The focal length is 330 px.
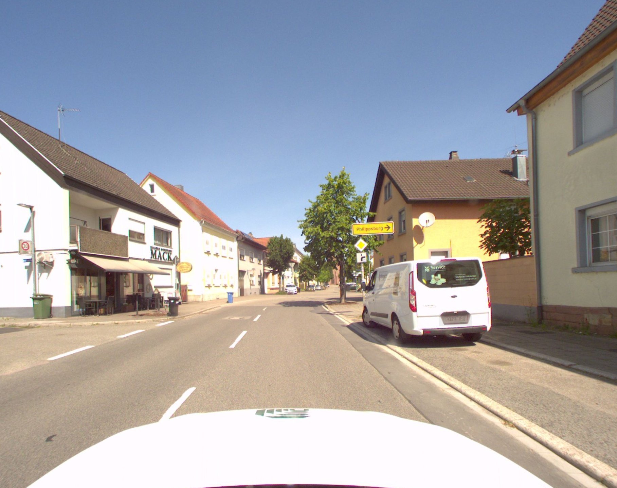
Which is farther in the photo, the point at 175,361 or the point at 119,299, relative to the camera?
the point at 119,299

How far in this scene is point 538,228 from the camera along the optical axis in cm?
1032

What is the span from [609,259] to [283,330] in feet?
28.1

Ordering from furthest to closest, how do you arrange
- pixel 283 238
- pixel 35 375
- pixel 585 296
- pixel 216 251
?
pixel 283 238 → pixel 216 251 → pixel 585 296 → pixel 35 375

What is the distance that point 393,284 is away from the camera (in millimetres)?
8428

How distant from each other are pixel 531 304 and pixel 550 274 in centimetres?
116

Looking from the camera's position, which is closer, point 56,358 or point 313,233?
point 56,358

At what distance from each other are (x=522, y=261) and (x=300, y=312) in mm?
10241

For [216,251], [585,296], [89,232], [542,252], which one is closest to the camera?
[585,296]

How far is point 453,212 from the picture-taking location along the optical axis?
20.8m

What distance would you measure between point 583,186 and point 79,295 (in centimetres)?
1954

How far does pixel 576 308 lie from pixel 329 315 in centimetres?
925

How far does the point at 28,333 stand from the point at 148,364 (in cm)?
727

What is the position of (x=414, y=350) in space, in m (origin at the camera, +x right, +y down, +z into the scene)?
(2.25, 2.28, 7.16)

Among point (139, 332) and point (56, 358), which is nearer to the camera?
point (56, 358)

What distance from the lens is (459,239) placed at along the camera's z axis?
20611 millimetres

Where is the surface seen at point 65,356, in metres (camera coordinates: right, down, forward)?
(-5.51, 2.47, 6.69)

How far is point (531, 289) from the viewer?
10.6 meters

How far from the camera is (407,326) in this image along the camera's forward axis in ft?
24.6

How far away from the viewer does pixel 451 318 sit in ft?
24.1

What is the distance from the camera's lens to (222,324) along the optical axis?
12449mm

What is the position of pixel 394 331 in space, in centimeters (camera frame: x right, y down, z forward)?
(208, 215, 820)

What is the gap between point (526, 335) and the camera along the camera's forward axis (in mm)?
8255
